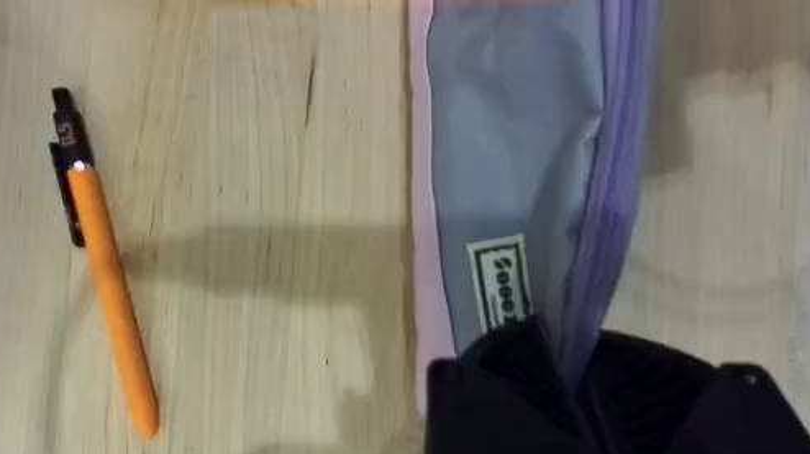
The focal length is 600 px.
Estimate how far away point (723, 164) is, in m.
0.276
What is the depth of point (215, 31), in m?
0.256
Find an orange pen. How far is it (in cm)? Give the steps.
Position in the image: (69, 153)
Edge pixels: (54, 91), (147, 437)
Size in pixels = √((147 − 54)² + (437 − 91)²) = 358 px
Physical size ≈ 14.6 cm
Depth = focal length × physical size / size in pixels = 600 × 14.6 / 358 = 24.5 cm
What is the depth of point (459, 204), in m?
0.201
